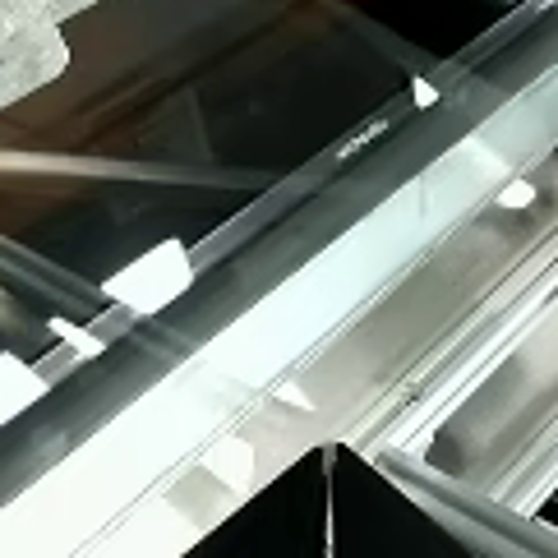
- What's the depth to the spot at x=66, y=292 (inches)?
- Approximately 13.9 inches.
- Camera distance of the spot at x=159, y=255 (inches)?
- It's 14.8 inches away.
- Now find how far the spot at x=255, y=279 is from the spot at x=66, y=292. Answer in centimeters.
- ~7.9 centimeters
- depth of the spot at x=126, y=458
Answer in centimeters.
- The depth is 38.0 centimeters.
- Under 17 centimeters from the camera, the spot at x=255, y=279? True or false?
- False.
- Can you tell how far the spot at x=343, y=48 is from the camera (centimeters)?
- Around 40.9 centimeters.
